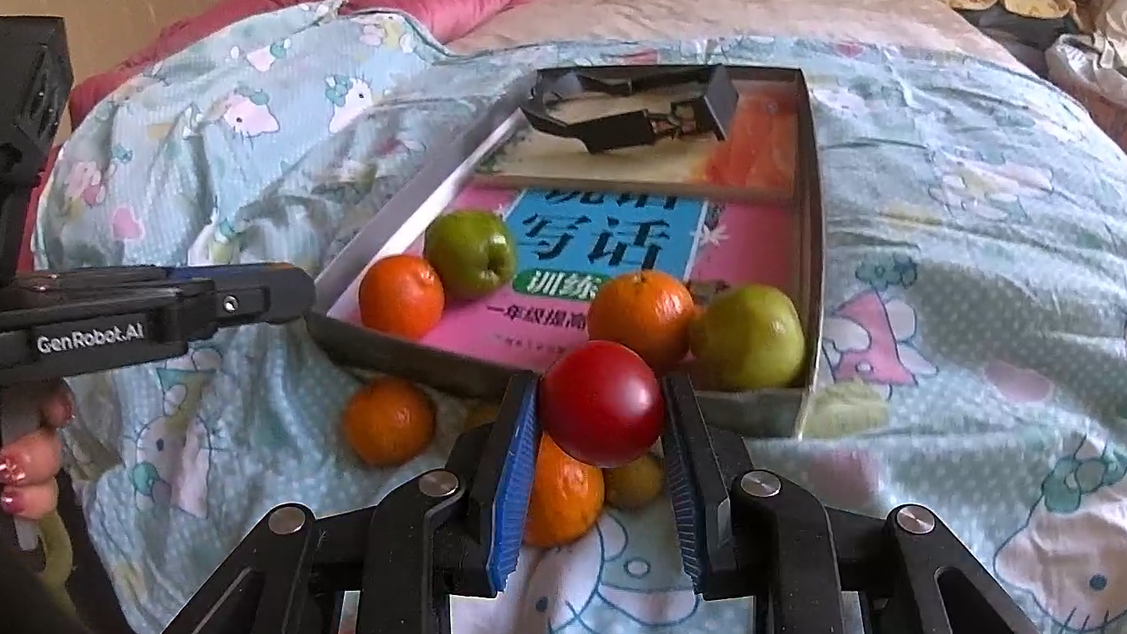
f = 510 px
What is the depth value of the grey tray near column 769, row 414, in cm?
approx. 14.8 cm
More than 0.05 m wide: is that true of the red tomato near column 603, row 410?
no
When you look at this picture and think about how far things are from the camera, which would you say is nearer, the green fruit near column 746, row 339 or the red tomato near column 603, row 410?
the red tomato
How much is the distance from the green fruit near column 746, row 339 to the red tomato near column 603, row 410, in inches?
approx. 2.5 in
